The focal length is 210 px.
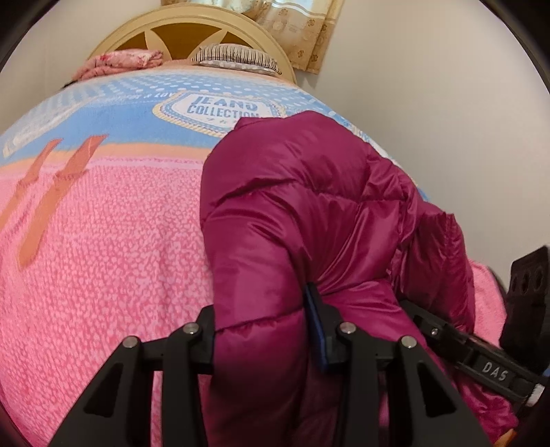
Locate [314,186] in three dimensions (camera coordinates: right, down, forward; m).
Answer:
(0.027, -0.029, 0.119)

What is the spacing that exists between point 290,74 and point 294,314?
6.250ft

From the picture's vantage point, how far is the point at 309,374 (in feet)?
0.28

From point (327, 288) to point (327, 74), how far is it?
82.70 inches

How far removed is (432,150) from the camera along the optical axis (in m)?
1.00

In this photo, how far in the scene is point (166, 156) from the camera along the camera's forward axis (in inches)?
10.14

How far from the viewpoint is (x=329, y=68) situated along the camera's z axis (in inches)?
56.11

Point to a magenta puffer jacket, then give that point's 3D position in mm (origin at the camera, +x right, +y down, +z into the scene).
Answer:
[309,192], at (23, -25, 116)

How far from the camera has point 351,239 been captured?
0.430ft

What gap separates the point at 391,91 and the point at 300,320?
1.93 meters

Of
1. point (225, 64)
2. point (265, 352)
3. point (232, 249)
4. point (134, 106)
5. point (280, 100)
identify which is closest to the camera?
point (265, 352)

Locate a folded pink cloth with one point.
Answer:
(120, 64)

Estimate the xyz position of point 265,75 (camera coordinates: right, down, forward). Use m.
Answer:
(-0.020, -1.056, 1.096)

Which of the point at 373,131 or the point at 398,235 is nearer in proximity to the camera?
the point at 398,235

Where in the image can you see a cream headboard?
(172, 31)

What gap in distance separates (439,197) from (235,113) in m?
1.30

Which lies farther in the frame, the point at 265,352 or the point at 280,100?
the point at 280,100

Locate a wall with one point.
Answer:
[447,103]

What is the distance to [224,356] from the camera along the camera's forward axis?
0.232 feet

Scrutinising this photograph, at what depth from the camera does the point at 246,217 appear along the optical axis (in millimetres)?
107

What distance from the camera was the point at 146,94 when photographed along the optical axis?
468mm

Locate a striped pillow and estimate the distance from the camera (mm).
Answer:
(233, 57), 1017 mm
